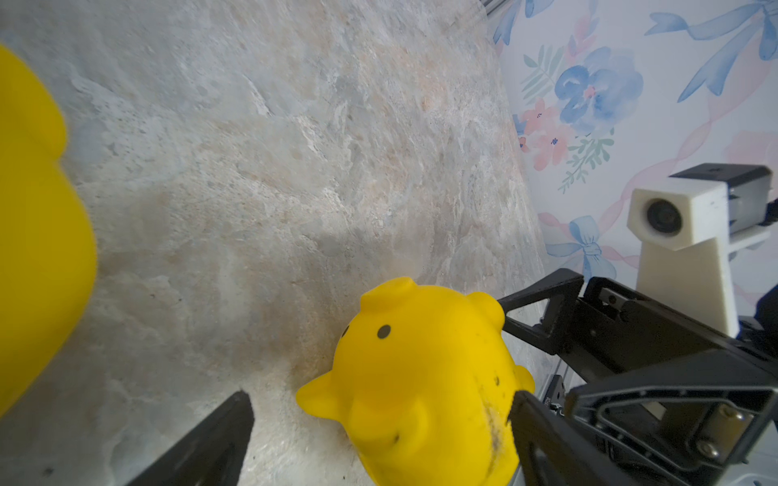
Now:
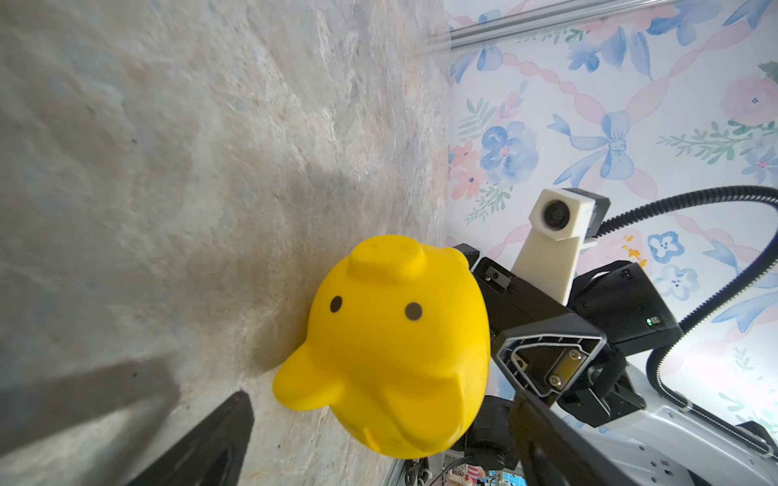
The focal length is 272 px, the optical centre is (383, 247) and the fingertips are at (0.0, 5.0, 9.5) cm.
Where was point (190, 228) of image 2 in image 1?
[228, 336]
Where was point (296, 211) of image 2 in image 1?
[315, 285]
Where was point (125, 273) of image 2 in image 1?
[192, 381]
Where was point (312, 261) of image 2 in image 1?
[342, 317]
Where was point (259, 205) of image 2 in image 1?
[279, 297]
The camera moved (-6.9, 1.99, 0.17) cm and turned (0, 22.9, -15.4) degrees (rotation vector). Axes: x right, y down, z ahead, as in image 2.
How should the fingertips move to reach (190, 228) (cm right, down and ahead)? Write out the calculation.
Match in image 1: (228, 336)
Lens distortion: small
Corrected for the turn = (228, 336) rotated by (0, -22.9, 15.4) degrees = (-4, 293)
Parallax in x = -4 − 190 = -194 px
Pixels from centre = -4 − 383 = -387 px
Depth = (focal length × move right − pixels from centre × move ahead) ÷ parallax = (272 × (-6.9) − (-387) × 0.17) ÷ (-194) = (-1876.8 − (-65.79)) ÷ (-194) = -1811.01 ÷ (-194) = 9.3 cm
Right of the camera = (x − centre x) × depth ÷ focal length = (190 − 383) × 9.3 ÷ 272 = -6.6 cm
Down from the camera = (y − centre y) × depth ÷ focal length = (228 − 247) × 9.3 ÷ 272 = -0.6 cm
From the fingertips = (right, down, depth) − fingertips = (-6.6, -0.6, 9.3) − (0.0, 5.0, 9.5) = (-6.6, -5.6, -0.2) cm
Between the fingers? no
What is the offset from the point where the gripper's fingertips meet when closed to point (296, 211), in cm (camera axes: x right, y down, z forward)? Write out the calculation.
Match in image 1: (315, 285)
Lens distortion: small
Corrected for the turn = (315, 285) rotated by (0, -22.9, 15.4) degrees = (170, 253)
Parallax in x = 170 − 296 = -126 px
Pixels from centre = 170 − 383 = -213 px
Depth = (focal length × move right − pixels from centre × move ahead) ÷ parallax = (272 × (-6.9) − (-213) × 0.17) ÷ (-126) = (-1876.8 − (-36.21)) ÷ (-126) = -1840.59 ÷ (-126) = 14.6 cm
Right of the camera = (x − centre x) × depth ÷ focal length = (296 − 383) × 14.6 ÷ 272 = -4.7 cm
Down from the camera = (y − centre y) × depth ÷ focal length = (211 − 247) × 14.6 ÷ 272 = -1.9 cm
From the fingertips = (right, down, depth) − fingertips = (-4.7, -1.9, 14.6) − (0.0, 5.0, 9.5) = (-4.7, -6.9, 5.1) cm
Between the fingers? no
